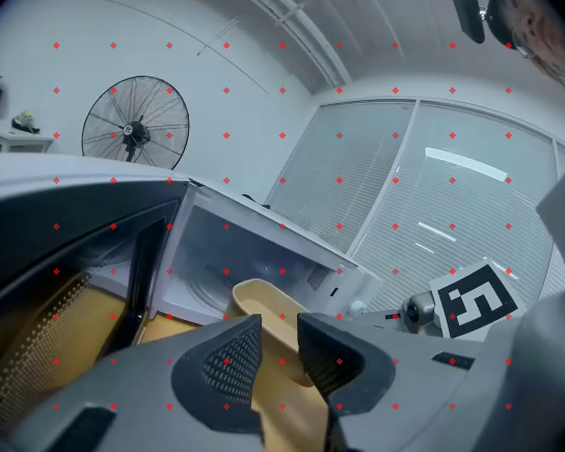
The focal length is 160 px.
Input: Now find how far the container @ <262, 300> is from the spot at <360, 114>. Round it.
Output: ~168 centimeters.
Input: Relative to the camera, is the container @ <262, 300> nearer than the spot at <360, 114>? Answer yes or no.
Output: Yes.
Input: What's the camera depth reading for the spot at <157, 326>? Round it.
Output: ~19 centimeters.
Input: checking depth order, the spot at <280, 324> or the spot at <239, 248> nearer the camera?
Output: The spot at <280, 324>.
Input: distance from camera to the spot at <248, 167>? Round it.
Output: ~156 centimeters.
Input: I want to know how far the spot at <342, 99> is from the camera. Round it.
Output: ~141 centimeters.
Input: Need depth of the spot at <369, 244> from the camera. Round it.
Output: ~88 centimeters.
